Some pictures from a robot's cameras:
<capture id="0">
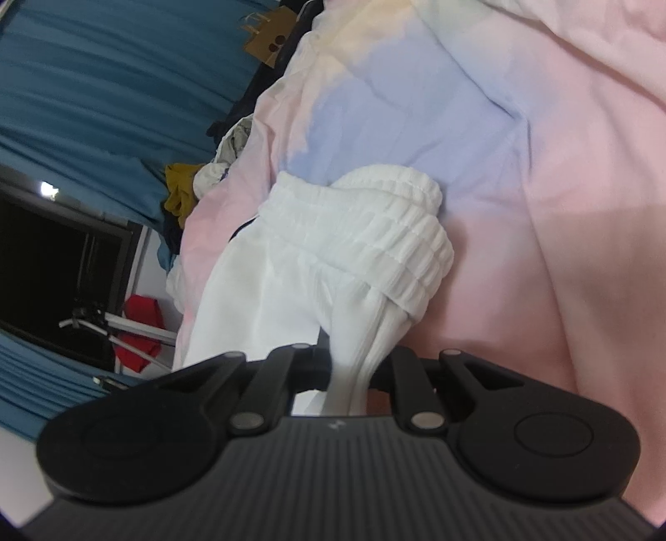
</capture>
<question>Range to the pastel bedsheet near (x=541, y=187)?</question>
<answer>12 cm</answer>
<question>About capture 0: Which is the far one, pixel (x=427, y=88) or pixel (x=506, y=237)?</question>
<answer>pixel (x=427, y=88)</answer>
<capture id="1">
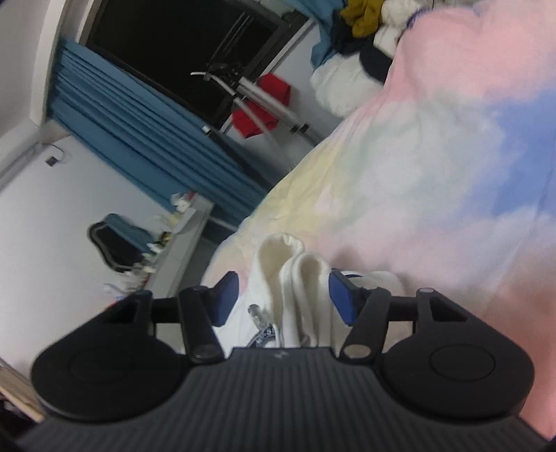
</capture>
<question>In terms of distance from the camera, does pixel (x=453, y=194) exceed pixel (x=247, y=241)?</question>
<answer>no</answer>
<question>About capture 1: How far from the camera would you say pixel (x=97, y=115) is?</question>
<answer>164 cm</answer>
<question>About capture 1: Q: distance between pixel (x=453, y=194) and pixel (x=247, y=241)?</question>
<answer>46 cm</answer>
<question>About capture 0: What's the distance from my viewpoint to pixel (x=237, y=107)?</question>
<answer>129 cm</answer>
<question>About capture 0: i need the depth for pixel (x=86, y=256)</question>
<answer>137 cm</answer>
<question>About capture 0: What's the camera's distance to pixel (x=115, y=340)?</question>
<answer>115 cm</answer>
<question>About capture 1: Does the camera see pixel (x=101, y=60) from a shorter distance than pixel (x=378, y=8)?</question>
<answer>no</answer>
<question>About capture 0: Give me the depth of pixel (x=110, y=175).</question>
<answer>115 cm</answer>
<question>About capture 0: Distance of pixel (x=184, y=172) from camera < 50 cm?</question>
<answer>no</answer>
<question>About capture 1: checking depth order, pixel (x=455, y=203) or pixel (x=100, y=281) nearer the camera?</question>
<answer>pixel (x=455, y=203)</answer>
